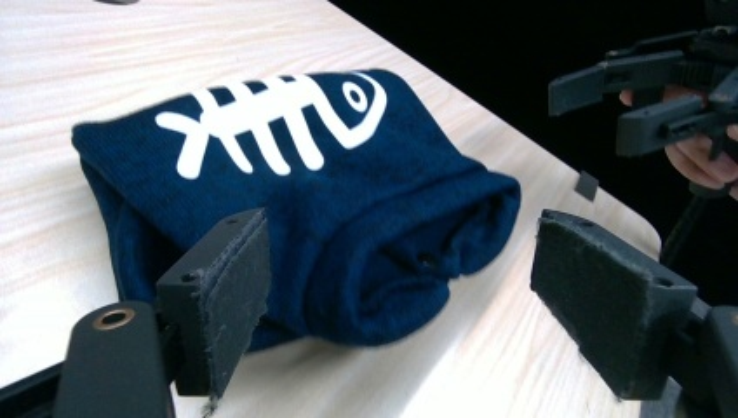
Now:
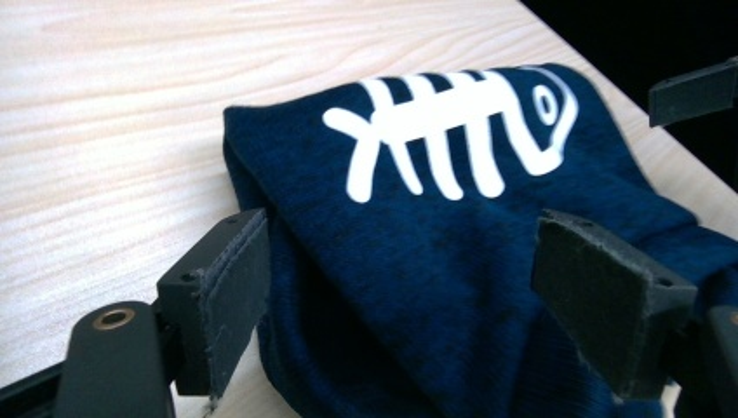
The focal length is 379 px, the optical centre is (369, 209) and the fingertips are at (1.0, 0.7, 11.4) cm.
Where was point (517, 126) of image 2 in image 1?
[328, 113]
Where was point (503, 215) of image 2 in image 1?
[326, 180]
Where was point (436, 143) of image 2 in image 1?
[261, 133]
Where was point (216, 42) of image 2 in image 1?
[76, 83]
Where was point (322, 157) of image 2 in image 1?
[154, 149]
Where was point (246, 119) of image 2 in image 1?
[89, 130]
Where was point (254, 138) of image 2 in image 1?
[94, 140]
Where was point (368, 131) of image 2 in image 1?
[198, 128]
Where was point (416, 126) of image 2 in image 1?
[241, 121]
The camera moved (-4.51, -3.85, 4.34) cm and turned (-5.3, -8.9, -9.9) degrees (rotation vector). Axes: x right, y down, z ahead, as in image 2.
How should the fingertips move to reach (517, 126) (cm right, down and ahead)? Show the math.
Match in image 1: (328, 113)
Lens distortion: small
Without the rotation = (328, 113) rotated by (5.3, 8.9, 9.9) degrees = (407, 74)
Disparity in x = 407 - 517 = -110 px
Pixels from centre = 407 - 369 = 38 px
Depth = (focal length * move right - pixels from centre * move ahead) / disparity = (379 * (-4.51) - 38 * 4.34) / (-110) = (-1709.29 - 164.92) / (-110) = -1874.21 / (-110) = 17.0 cm
Right of the camera = (x - centre x) * depth / focal length = (517 - 369) * 17.0 / 379 = 6.6 cm
Down from the camera = (y - centre y) * depth / focal length = (126 - 209) * 17.0 / 379 = -3.7 cm
Offset = (right, down, depth) - fingertips = (6.6, -3.7, 17.0) - (1.0, 0.7, 11.4) = (5.6, -4.4, 5.6) cm
If I closed now, would that point be between the fingertips? no
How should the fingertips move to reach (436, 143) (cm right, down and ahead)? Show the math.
Match in image 1: (261, 133)
Lens distortion: small
Without the rotation = (261, 133) rotated by (5.3, 8.9, 9.9) degrees = (338, 86)
Disparity in x = 338 - 436 = -98 px
Pixels from centre = 338 - 369 = -31 px
Depth = (focal length * move right - pixels from centre * move ahead) / disparity = (379 * (-4.51) - (-31) * 4.34) / (-98) = (-1709.29 - (-134.54)) / (-98) = -1574.75 / (-98) = 16.1 cm
Right of the camera = (x - centre x) * depth / focal length = (436 - 369) * 16.1 / 379 = 2.8 cm
Down from the camera = (y - centre y) * depth / focal length = (143 - 209) * 16.1 / 379 = -2.8 cm
Offset = (right, down, depth) - fingertips = (2.8, -2.8, 16.1) - (1.0, 0.7, 11.4) = (1.8, -3.5, 4.7) cm
If I closed now, would that point be between the fingertips? no
